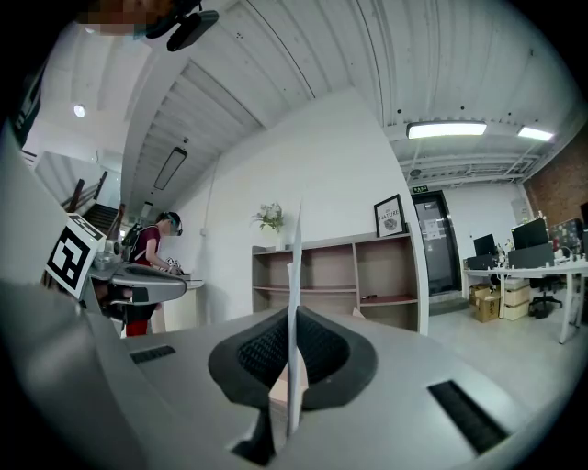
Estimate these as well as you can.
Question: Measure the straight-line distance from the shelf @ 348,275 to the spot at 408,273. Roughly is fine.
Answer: 31 centimetres

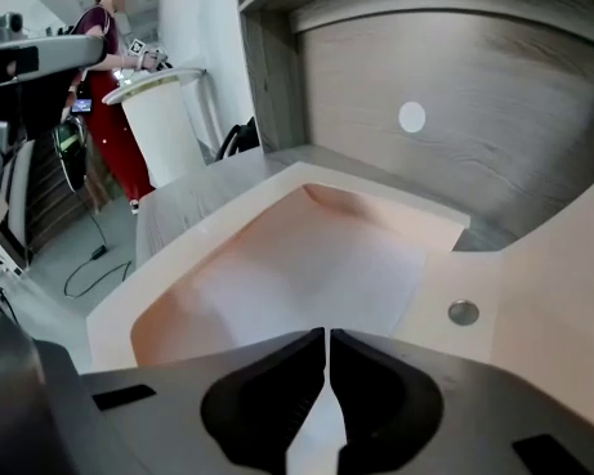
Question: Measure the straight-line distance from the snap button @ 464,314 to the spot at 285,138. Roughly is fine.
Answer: 53 centimetres

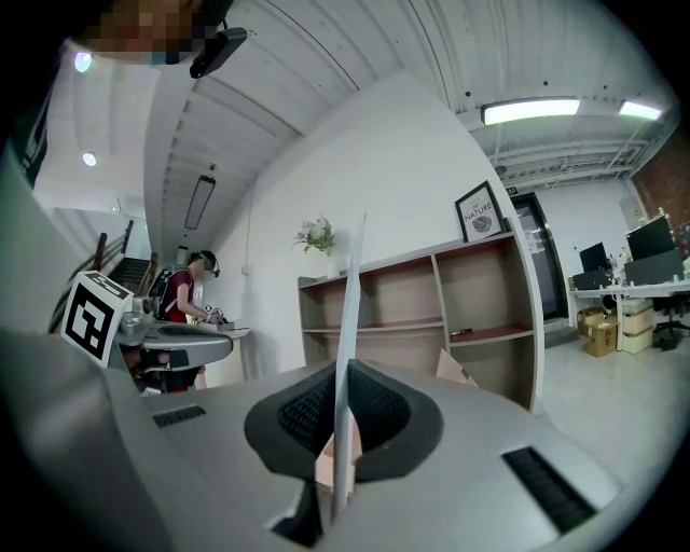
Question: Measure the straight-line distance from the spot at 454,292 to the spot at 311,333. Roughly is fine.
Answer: 69 centimetres

